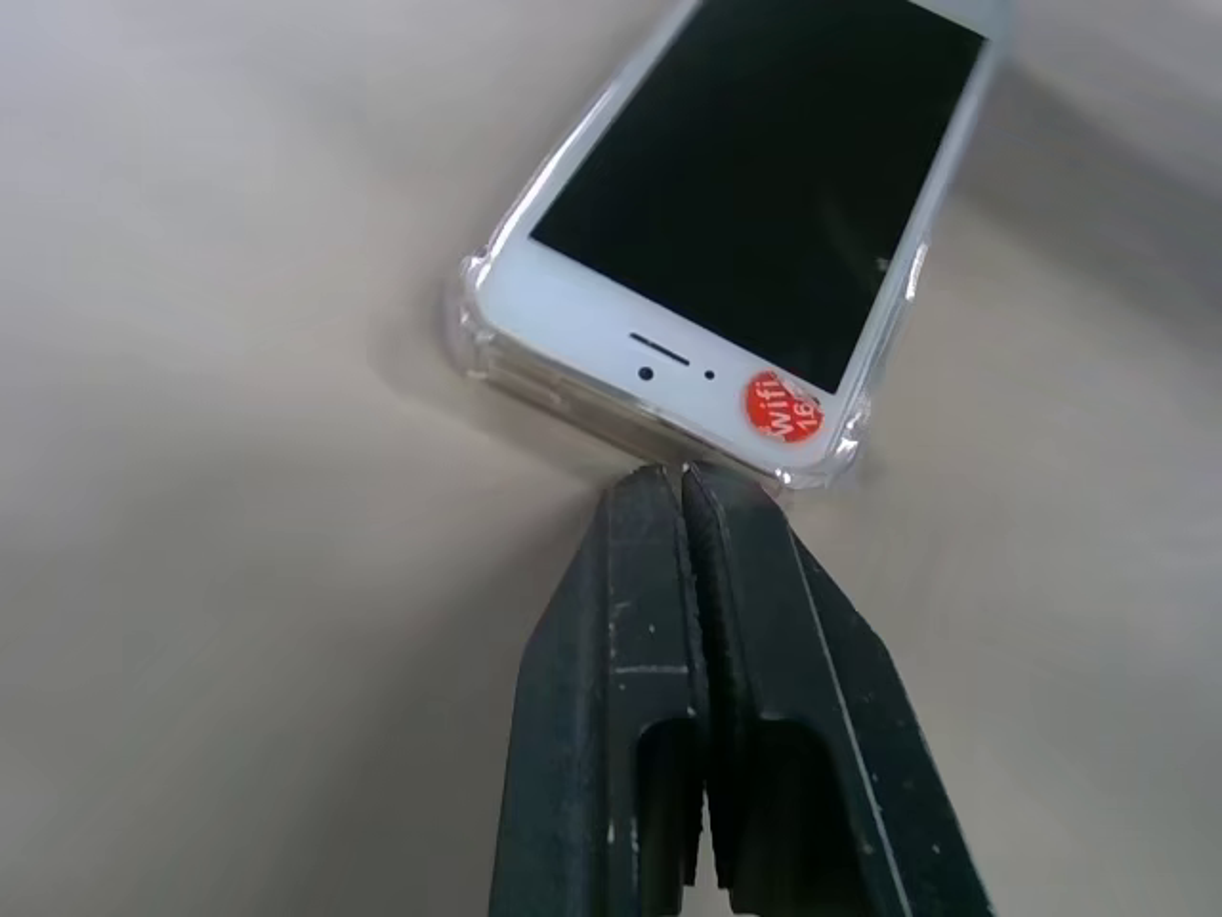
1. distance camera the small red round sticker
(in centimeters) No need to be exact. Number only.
10
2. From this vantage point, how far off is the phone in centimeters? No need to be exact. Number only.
11
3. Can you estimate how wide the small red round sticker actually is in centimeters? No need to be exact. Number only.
1
